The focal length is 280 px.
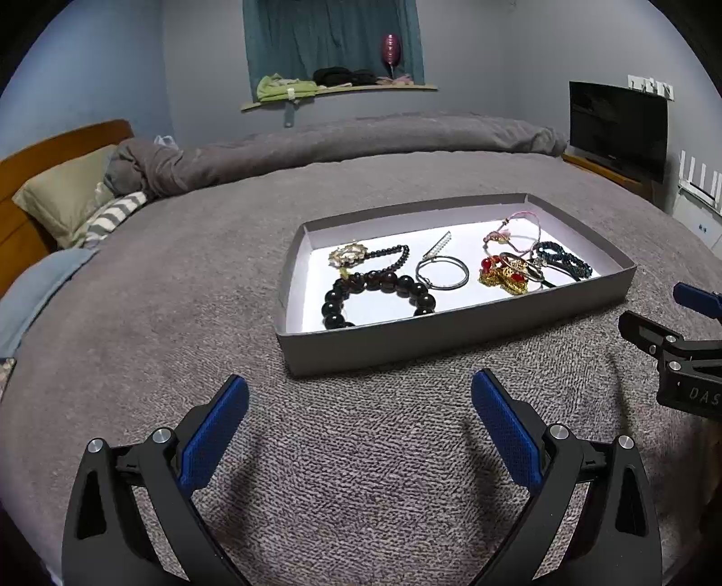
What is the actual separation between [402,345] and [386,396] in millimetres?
30

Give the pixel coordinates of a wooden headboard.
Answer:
[18,226]

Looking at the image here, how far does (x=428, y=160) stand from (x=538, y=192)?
0.327 m

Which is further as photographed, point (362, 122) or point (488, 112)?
point (488, 112)

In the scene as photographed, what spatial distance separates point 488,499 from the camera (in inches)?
3.55

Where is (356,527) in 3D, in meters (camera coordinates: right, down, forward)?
(-0.002, 0.098, 0.089)

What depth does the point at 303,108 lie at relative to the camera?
5.944 feet

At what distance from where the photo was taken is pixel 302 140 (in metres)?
0.733

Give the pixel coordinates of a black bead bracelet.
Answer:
(377, 293)

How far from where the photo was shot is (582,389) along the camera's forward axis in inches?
4.70

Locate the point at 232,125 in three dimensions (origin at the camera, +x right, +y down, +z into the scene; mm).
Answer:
(-1048, -1405, 1761)

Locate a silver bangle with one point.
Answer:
(442, 272)

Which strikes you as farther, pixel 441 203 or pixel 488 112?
pixel 488 112

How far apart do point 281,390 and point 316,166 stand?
28.21 inches

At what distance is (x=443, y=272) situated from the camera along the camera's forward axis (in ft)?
0.783

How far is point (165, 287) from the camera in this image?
28.5 cm

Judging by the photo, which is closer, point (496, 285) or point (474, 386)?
point (474, 386)

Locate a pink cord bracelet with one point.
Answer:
[515, 232]

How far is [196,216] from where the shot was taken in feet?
1.706

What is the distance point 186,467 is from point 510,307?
168 mm

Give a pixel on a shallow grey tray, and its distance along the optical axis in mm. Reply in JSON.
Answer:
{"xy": [451, 334], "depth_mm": 153}

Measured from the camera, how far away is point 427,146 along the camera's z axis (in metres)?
0.747
